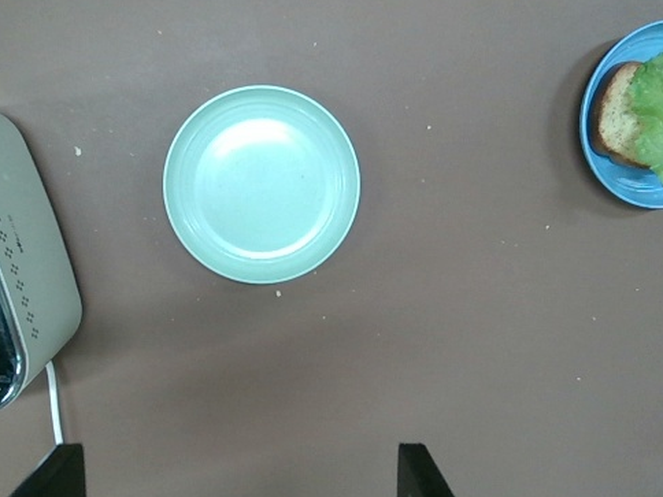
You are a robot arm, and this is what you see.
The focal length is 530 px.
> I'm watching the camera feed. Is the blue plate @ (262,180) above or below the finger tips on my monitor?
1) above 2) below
1
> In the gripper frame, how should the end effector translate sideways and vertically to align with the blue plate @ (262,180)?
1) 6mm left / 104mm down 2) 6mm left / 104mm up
2
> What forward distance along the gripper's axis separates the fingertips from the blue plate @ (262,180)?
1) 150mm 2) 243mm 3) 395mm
3
